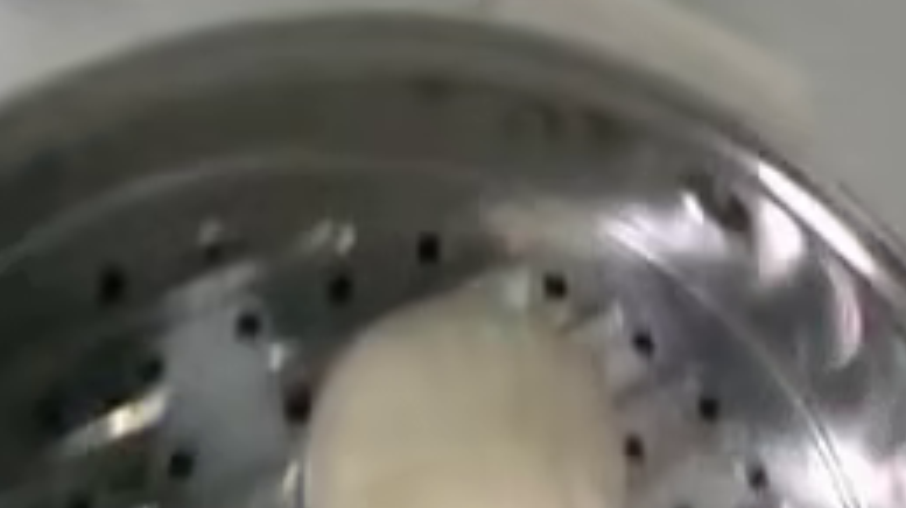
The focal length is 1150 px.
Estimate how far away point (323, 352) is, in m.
0.282
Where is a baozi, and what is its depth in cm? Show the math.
Position in the image: (453, 478)
Edges: (306, 460), (624, 460)
Size in pixels = 624 - 306 = 318 px
Real size ≈ 7.4 cm
Distance from the camera = focal length × real size / size in pixels = 1150 × 7.4 / 318 = 26.8 cm
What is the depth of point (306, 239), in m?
0.286
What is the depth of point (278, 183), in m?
0.286
